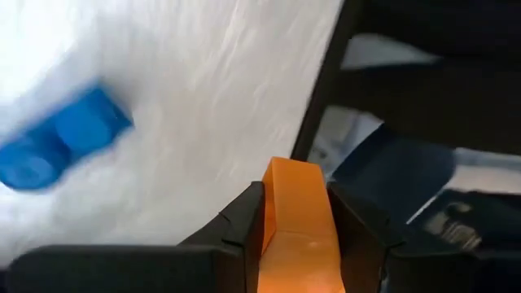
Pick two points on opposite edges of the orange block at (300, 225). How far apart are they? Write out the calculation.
Physical size ≈ 2.3 cm
Edge pixels: (264, 225), (334, 225)
Size in the image = 334 − 264 = 70 px
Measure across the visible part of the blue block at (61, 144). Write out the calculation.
Physical size ≈ 2.6 cm
Edge pixels: (44, 120), (73, 162)
Size in the image = √((73 − 44)² + (162 − 120)²) = 51 px
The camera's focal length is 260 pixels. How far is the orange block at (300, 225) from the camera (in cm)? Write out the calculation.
Distance = focal length × physical size / size in the image = 260 × 2.3 / 70 = 8.5 cm
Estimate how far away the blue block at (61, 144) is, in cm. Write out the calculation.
Distance = focal length × physical size / size in the image = 260 × 2.6 / 51 = 13.3 cm
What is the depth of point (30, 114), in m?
0.16
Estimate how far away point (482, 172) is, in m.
0.88
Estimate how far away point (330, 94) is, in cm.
25.9
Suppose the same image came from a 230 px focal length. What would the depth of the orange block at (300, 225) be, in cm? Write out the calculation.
Distance = focal length × physical size / size in the image = 230 × 2.3 / 70 = 7.6 cm
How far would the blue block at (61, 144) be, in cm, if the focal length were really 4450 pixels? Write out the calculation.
Distance = focal length × physical size / size in the image = 4450 × 2.6 / 51 = 226.9 cm
